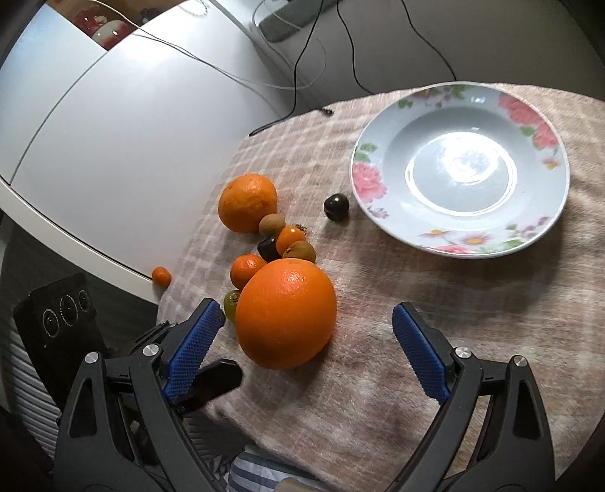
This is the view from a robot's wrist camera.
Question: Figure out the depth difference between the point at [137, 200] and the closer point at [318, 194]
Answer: approx. 4.0 in

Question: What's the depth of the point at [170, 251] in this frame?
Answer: approx. 15.6 in

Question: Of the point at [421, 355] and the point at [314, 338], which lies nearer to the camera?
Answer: the point at [421, 355]

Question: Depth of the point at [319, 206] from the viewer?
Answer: approx. 9.0 in

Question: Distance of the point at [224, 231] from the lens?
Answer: approx. 12.5 in

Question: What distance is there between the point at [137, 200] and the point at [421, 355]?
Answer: approx. 17.8 in

